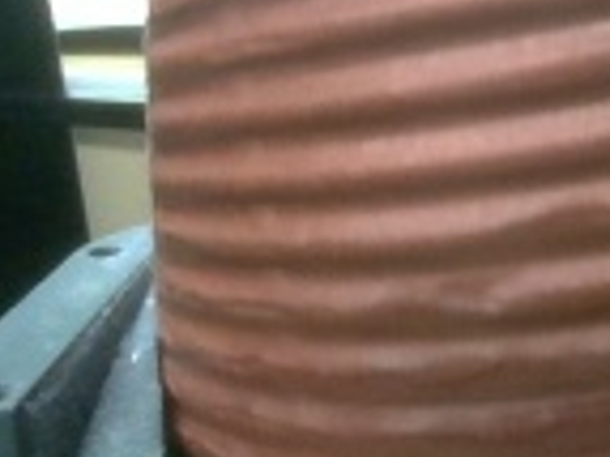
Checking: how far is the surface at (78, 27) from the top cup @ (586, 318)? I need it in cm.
Roughly 176.8 cm
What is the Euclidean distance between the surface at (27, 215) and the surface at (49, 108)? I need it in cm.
Roughly 19.1 cm
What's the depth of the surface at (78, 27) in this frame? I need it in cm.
Roughly 173.4 cm
